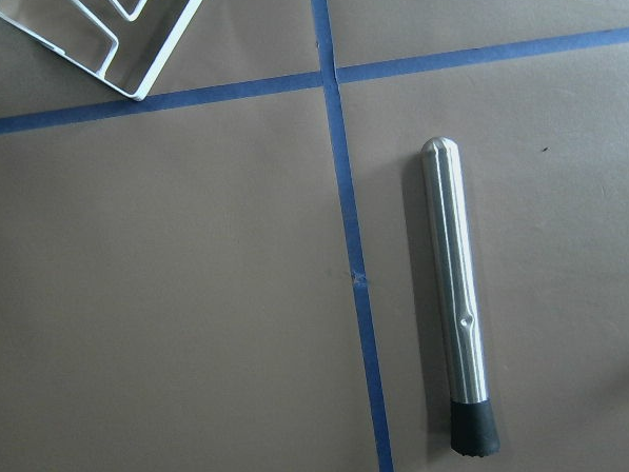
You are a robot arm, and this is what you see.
How far back from the lens is the point at column 455, row 233? Answer in a sentence. The range from the camera to the point at column 455, row 233 is 31.2 centimeters.
How far back from the lens is the point at column 454, row 73? Answer in a sentence. The range from the camera to the point at column 454, row 73 is 32.1 centimeters.
How far back from the lens is the point at column 200, row 114? Answer in a sentence. The range from the camera to the point at column 200, row 114 is 31.7 centimeters.
How far back from the lens is the point at column 462, row 459? Answer in a sentence. The range from the camera to the point at column 462, row 459 is 34.4 centimeters.
